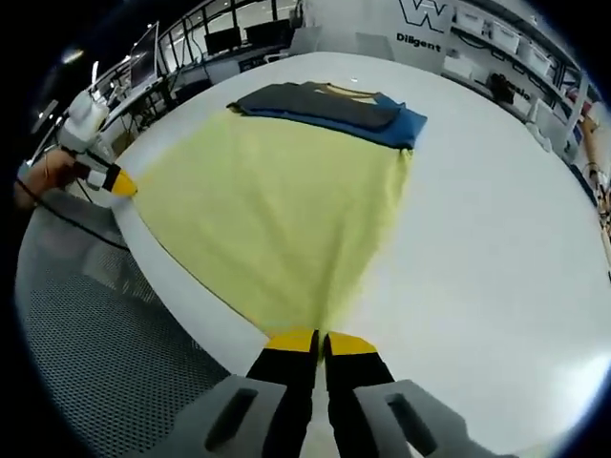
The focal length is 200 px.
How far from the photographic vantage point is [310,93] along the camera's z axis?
0.32m

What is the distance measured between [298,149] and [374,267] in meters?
0.16

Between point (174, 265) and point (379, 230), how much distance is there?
0.19 metres

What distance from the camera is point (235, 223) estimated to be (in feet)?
0.57

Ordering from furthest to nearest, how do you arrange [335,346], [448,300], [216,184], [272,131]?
[272,131] → [216,184] → [448,300] → [335,346]

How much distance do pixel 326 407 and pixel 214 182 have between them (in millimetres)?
241

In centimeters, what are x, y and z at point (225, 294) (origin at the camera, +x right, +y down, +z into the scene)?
(-7.1, 4.3, 14.1)

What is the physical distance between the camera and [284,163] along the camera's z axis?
0.21m

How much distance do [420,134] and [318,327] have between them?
0.30 meters

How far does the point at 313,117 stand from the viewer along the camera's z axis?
265mm

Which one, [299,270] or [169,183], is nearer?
[299,270]

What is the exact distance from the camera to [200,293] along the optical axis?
0.465ft

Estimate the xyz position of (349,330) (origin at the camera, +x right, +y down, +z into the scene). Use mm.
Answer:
(23, 62, 126)

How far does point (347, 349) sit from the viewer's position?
8.5 centimetres

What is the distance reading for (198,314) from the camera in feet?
0.44

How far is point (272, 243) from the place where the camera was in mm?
161

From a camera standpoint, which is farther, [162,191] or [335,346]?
[162,191]

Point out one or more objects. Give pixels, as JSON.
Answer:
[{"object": "mesh chair seat", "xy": [105, 343]}]
